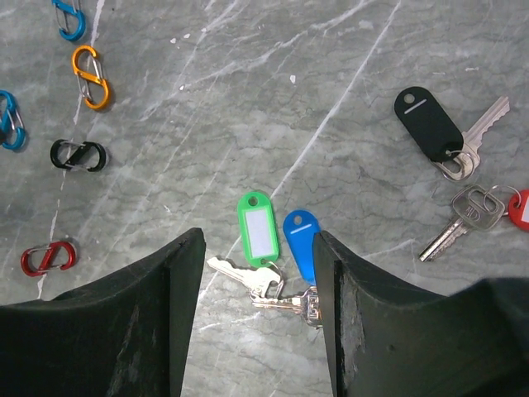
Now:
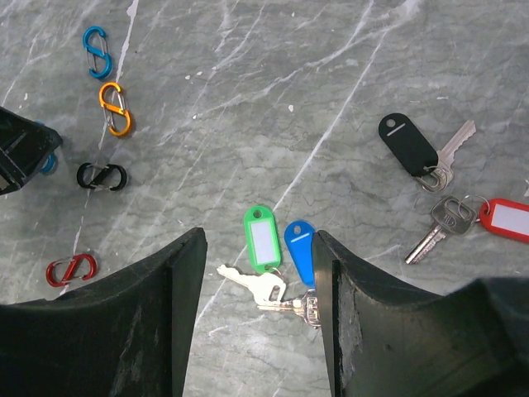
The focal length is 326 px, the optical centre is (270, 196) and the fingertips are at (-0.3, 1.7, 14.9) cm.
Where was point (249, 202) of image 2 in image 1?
[243, 187]
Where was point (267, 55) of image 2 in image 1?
[266, 14]
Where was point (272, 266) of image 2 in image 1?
[269, 259]
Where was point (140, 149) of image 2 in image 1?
[121, 124]
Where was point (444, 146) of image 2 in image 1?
[471, 127]
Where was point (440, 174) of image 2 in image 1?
[464, 160]
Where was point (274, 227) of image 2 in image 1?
[271, 217]
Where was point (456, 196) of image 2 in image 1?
[482, 186]
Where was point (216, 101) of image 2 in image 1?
[207, 69]
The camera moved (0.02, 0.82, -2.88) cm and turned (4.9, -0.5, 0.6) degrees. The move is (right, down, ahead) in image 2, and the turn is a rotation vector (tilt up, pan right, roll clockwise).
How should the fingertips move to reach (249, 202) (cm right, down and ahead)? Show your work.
Same point in image 1: (243, 187)
Lens distortion: small
Without the rotation = (243, 187) rotated by (-4.9, 0.5, -0.6) degrees = (246, 215)
Parallax in y = 215 − 202 = 13 px
Pixels from centre = 215 − 196 = 19 px
Depth = (focal length × move down − pixels from centre × move ahead) / parallax = (326 × 0.82 − 19 × (-2.88)) / 13 = (267.32 − (-54.72)) / 13 = 322.04 / 13 = 24.8 cm
Right of the camera = (x − centre x) × depth / focal length = (249 − 270) × 24.8 / 326 = -1.6 cm
Down from the camera = (y − centre y) × depth / focal length = (202 − 196) × 24.8 / 326 = 0.5 cm
From the fingertips = (right, down, depth) − fingertips = (-1.6, 0.5, 24.8) − (-0.3, 1.7, 14.9) = (-1.3, -1.2, 9.9) cm
Would the fingertips close on that exact spot? no
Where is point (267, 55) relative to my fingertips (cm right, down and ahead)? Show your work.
Same point in image 1: (266, 14)
Lens distortion: small
Without the rotation = (266, 14) rotated by (-4.9, 0.5, -0.6) degrees = (267, 49)
Parallax in y = 49 − 55 = -6 px, too small to triangulate
Estimated depth ≈ 25.3 cm
Right of the camera = (x − centre x) × depth / focal length = (267 − 270) × 25.3 / 326 = -0.2 cm
Down from the camera = (y − centre y) × depth / focal length = (55 − 196) × 25.3 / 326 = -10.9 cm
From the fingertips = (right, down, depth) − fingertips = (-0.2, -10.9, 25.3) − (-0.3, 1.7, 14.9) = (0.1, -12.6, 10.4) cm
Would the fingertips close on that exact spot? no
